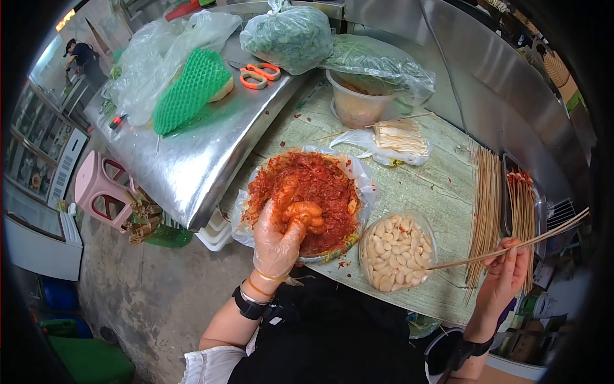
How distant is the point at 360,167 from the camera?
324mm

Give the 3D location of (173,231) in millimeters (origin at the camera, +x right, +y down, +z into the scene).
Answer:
(-623, 190, 776)

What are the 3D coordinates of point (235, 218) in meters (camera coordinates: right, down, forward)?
(-0.124, 0.049, 0.341)

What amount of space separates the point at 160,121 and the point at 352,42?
451 mm

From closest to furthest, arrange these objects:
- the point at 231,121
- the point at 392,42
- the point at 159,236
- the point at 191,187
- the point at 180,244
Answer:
the point at 191,187
the point at 231,121
the point at 392,42
the point at 159,236
the point at 180,244

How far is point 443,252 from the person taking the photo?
1.166ft

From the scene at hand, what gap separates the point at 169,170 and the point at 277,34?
0.34 meters

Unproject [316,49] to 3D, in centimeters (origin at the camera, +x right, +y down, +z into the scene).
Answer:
(2.6, -28.7, 32.1)

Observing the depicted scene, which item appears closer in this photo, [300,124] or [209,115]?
[209,115]

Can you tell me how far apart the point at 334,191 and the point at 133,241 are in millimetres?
827

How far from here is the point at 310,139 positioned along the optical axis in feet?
1.52

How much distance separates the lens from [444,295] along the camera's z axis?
12.71 inches

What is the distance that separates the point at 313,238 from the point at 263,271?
0.443 feet

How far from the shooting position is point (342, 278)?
0.36m

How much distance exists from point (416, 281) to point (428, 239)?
82 millimetres

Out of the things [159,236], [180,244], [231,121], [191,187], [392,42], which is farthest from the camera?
[180,244]

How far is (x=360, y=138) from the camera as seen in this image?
1.436 ft

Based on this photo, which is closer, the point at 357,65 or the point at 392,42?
the point at 357,65

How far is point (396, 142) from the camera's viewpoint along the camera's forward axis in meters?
0.41

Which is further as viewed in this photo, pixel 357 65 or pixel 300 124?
pixel 300 124

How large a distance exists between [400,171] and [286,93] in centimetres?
32.3

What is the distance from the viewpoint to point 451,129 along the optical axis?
46.9cm

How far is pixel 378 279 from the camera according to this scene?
294 millimetres
